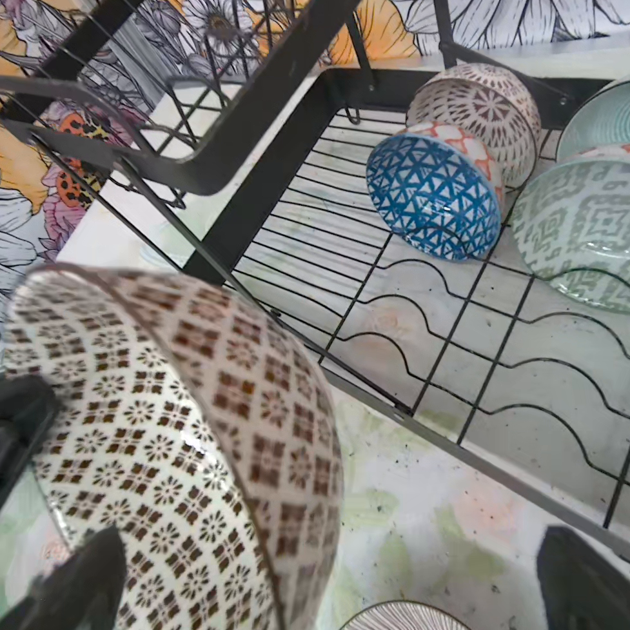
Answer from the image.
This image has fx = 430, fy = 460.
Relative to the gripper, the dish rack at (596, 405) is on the right.
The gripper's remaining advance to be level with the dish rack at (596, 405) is 16.9 cm.
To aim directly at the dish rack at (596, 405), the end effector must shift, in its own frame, down.
